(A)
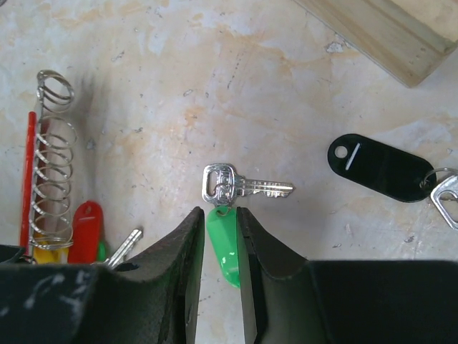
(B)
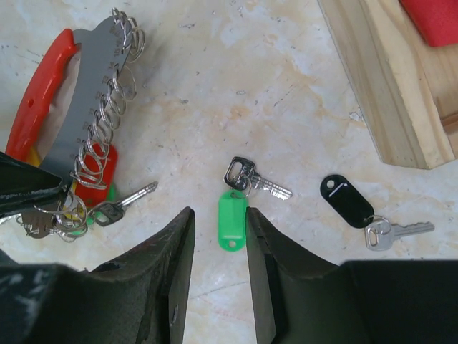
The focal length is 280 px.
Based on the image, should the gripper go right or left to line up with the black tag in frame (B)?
Right
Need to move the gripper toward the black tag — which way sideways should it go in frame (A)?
Right
